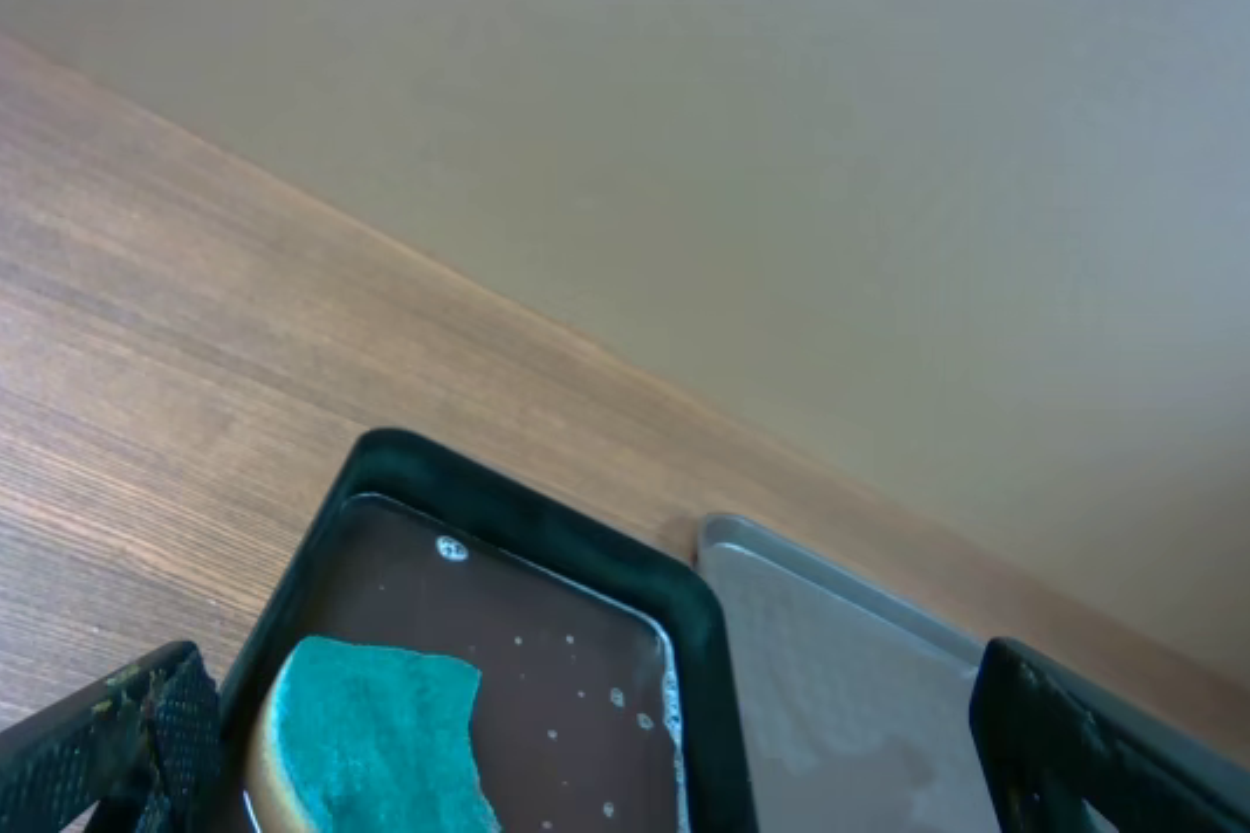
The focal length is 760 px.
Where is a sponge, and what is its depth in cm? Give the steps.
Position in the image: (356, 754)
Edges: (253, 734), (469, 734)
Apparent span = 469 - 253 = 216 px
Physical span ≈ 6.4 cm
Distance = focal length × physical span / apparent span = 760 × 6.4 / 216 = 22.5 cm
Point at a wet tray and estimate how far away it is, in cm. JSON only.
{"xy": [445, 565], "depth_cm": 33.5}
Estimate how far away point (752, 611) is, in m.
0.44
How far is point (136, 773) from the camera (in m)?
0.08
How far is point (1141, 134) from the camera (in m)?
0.55
